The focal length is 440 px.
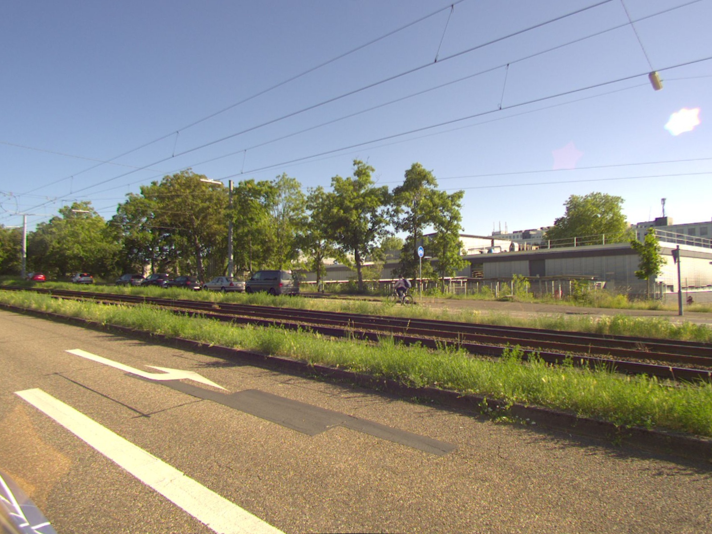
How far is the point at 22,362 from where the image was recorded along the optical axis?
298 inches

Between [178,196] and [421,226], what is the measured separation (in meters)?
29.9

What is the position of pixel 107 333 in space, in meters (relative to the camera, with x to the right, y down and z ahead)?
(-6.31, 1.63, 11.28)

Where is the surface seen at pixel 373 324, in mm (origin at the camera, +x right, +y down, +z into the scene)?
(559, 1821, 14410)

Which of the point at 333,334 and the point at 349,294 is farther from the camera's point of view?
the point at 349,294

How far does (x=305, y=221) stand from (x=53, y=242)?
60.4 m

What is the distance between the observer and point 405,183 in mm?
34910

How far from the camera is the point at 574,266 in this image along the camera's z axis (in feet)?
148

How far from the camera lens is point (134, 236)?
179 ft

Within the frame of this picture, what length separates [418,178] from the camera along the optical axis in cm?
3417

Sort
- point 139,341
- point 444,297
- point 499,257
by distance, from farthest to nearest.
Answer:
point 499,257, point 444,297, point 139,341

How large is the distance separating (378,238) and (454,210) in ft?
20.1

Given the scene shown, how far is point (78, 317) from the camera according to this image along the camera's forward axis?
13383mm

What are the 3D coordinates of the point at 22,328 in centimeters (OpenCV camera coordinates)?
(-906, 163, 1209)

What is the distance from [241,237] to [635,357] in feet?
127

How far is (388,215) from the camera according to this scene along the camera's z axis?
33928 mm

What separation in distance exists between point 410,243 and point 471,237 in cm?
3732

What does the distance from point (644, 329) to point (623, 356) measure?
3000 mm

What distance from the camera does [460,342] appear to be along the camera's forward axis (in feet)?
32.9

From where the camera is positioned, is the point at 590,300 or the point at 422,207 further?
the point at 422,207

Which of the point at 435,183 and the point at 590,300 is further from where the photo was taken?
the point at 435,183

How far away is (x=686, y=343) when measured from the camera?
982cm

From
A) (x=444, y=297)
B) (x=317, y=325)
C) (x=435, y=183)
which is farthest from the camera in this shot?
(x=435, y=183)
